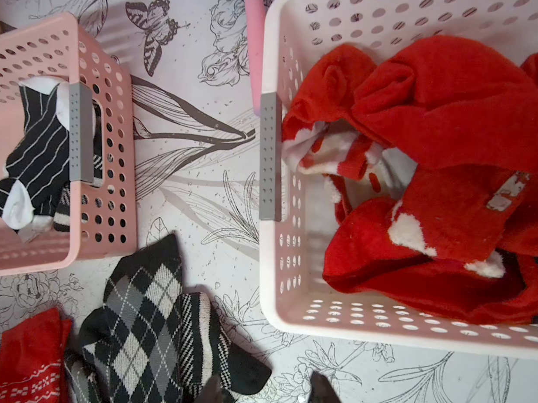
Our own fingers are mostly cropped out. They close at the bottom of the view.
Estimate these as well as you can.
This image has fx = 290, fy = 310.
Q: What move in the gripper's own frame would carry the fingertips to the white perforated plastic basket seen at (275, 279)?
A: 0.5 cm to the right, 2.1 cm down and 8.8 cm forward
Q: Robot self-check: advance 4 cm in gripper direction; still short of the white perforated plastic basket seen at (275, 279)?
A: yep
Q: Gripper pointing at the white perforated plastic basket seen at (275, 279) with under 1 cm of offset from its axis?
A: nope
